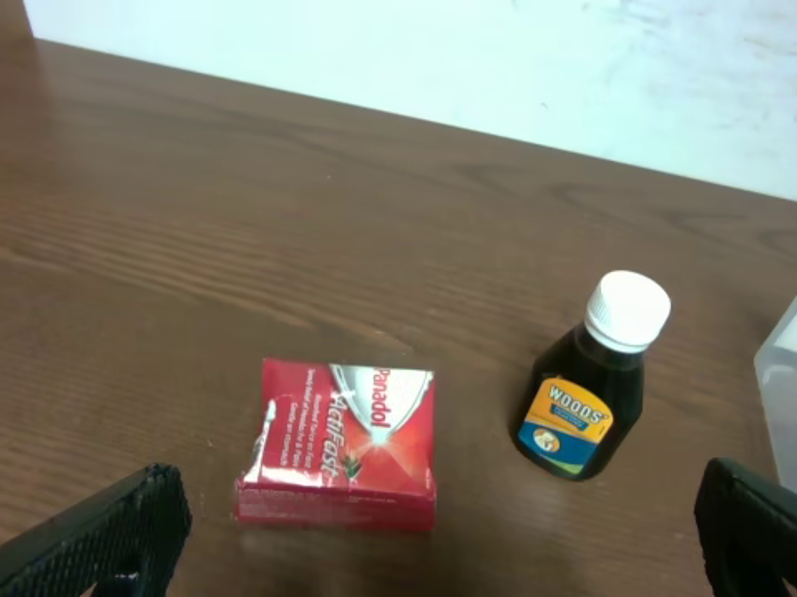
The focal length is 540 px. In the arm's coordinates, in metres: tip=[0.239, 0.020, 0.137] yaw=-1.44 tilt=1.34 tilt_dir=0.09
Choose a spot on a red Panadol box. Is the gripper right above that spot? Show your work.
Red Panadol box: at (339, 446)
Where the gripper would land: below the picture
Error right in the picture: about -0.019 m
Error up in the picture: about 0.088 m
Picture right, in the arm's axes = (cos(yaw), sin(yaw)) = (cos(-1.44), sin(-1.44)) = (0.130, -0.991)
Picture up, in the arm's axes = (-sin(yaw), cos(yaw)) = (0.991, 0.130)
Move = error right * picture right + error up * picture up = -0.019 * (0.130, -0.991) + 0.088 * (0.991, 0.130) = (0.085, 0.030) m
New position = tip + move = (0.239, 0.020) + (0.085, 0.030) = (0.324, 0.050) m
Distance to move = sqrt(0.085^2 + 0.030^2) = 0.090 m
Lined up (within 0.02 m)? 0.090 >= 0.02, so no
